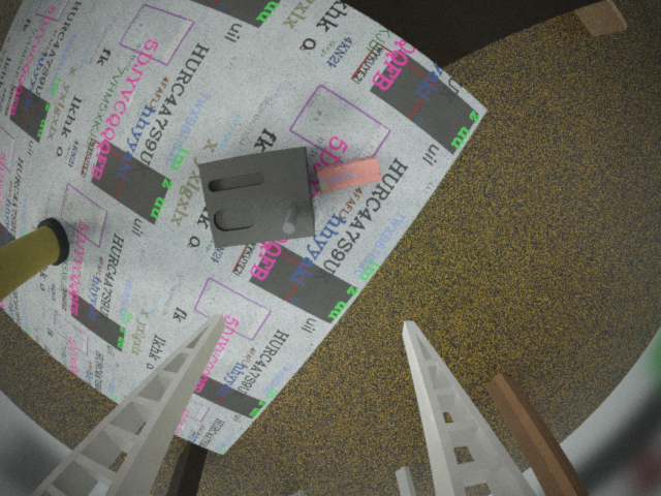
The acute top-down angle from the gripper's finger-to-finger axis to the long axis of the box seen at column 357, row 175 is 13 deg.
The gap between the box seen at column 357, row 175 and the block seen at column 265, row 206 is 0.9 cm.
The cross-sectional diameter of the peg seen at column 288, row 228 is 1.0 cm.
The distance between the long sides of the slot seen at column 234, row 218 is 2.6 cm.
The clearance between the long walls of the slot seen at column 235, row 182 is 1.3 cm.
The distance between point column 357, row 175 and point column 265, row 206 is 11.4 cm.
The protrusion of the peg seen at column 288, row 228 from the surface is 6.0 cm.
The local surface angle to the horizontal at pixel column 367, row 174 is 0 deg.
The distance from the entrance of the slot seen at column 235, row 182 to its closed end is 1.1 cm.
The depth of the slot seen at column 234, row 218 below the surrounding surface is 0.8 cm.
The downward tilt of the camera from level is 69 deg.
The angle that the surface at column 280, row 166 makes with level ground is 0 deg.
